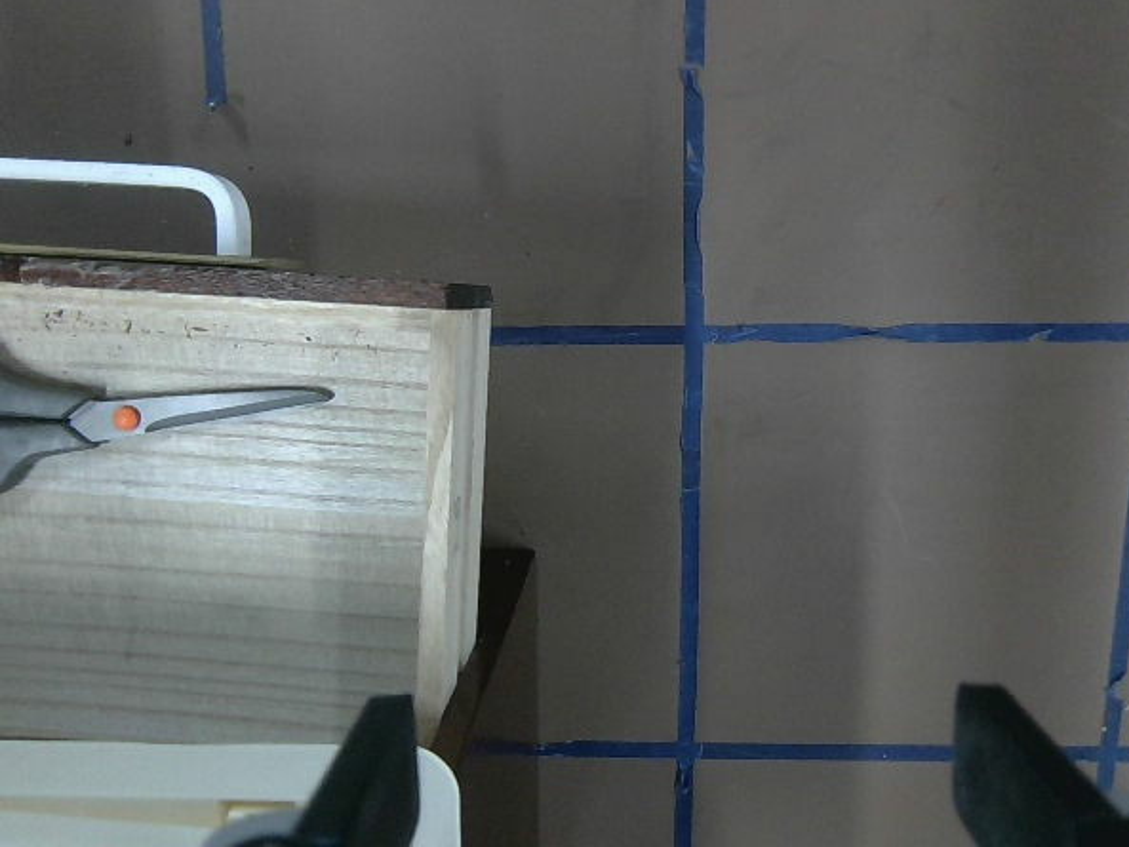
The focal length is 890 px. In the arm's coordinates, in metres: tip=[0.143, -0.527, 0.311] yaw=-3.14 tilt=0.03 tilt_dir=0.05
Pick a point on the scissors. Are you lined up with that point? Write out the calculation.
Scissors: at (48, 417)
Going straight down, the gripper lands at: (657, 431)
Offset right in the image ~ -0.247 m
Offset up in the image ~ 0.029 m
Image right, in the arm's axes = (cos(yaw), sin(yaw)) = (cos(-3.14), sin(-3.14)) = (-1.000, -0.002)
Image up, in the arm's axes = (-sin(yaw), cos(yaw)) = (0.002, -1.000)
Move = offset right * image right + offset up * image up = -0.247 * (-1.000, -0.002) + 0.029 * (0.002, -1.000) = (0.247, -0.029) m
New position = tip + move = (0.143, -0.527) + (0.247, -0.029) = (0.390, -0.556) m
Length of the move = sqrt(0.247**2 + (-0.029)**2) = 0.249 m
Lined up (within 0.02 m)? 0.249 >= 0.02, so no
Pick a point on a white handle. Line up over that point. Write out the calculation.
White handle: at (225, 198)
Going straight down, the gripper lands at: (657, 431)
Offset right in the image ~ -0.153 m
Offset up in the image ~ 0.111 m
Image right, in the arm's axes = (cos(yaw), sin(yaw)) = (cos(-3.14), sin(-3.14)) = (-1.000, -0.002)
Image up, in the arm's axes = (-sin(yaw), cos(yaw)) = (0.002, -1.000)
Move = offset right * image right + offset up * image up = -0.153 * (-1.000, -0.002) + 0.111 * (0.002, -1.000) = (0.153, -0.111) m
New position = tip + move = (0.143, -0.527) + (0.153, -0.111) = (0.296, -0.638) m
Length of the move = sqrt(0.153**2 + (-0.111)**2) = 0.189 m
Already lined up (within 0.02 m)? 0.189 >= 0.02, so no
